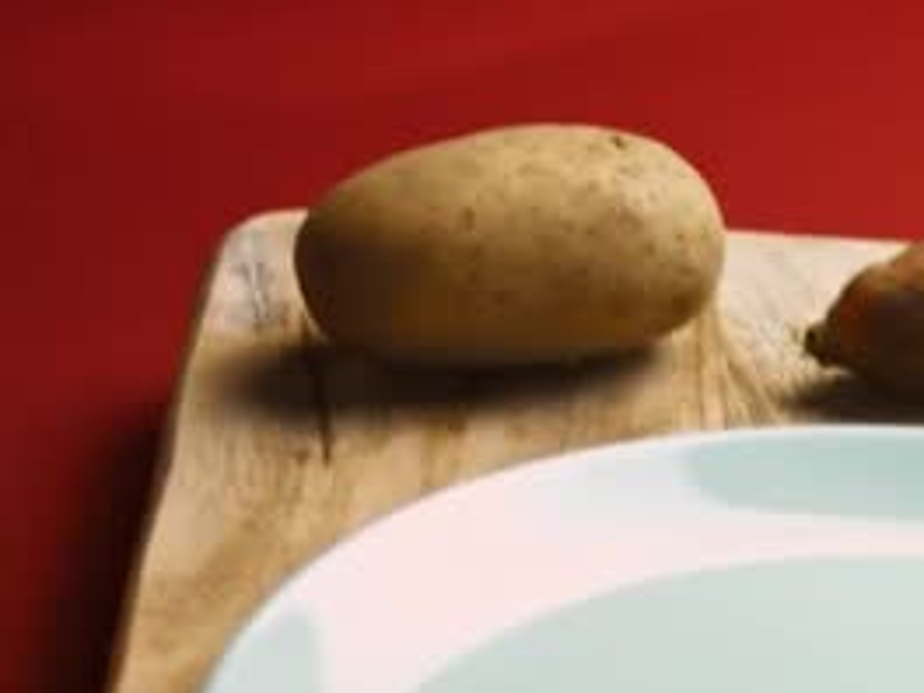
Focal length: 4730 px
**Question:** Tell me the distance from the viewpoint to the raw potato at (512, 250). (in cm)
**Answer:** 85.4 centimetres

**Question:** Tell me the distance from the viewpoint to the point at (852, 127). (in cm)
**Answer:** 109.0 centimetres

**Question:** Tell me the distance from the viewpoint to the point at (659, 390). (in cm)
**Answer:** 88.3 centimetres

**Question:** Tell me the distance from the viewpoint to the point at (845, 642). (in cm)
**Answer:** 78.8 centimetres

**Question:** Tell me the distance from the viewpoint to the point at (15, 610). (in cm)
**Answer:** 85.0 centimetres

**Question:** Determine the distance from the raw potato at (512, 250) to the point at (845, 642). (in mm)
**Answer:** 115 millimetres

